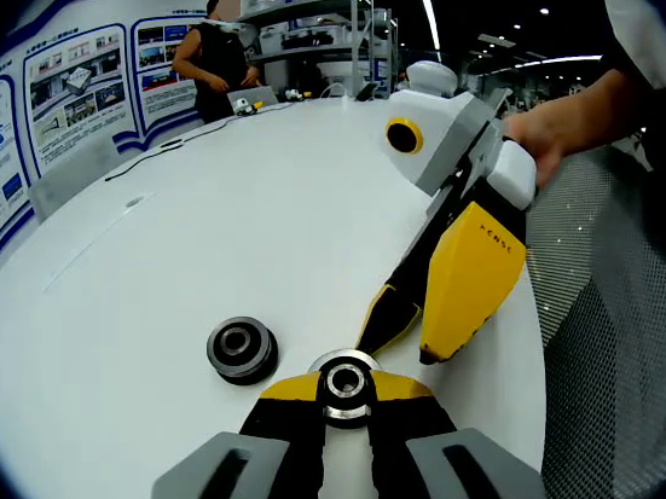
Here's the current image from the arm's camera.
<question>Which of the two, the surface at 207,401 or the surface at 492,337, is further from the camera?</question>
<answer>The surface at 492,337.</answer>
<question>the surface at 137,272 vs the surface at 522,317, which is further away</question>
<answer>The surface at 137,272.</answer>
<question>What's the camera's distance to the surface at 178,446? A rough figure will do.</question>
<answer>10 cm.</answer>
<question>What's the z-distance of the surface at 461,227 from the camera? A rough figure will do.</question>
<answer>8 cm.</answer>
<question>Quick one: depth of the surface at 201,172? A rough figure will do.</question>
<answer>44 cm.</answer>
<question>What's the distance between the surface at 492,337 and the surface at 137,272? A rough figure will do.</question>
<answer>34 cm.</answer>
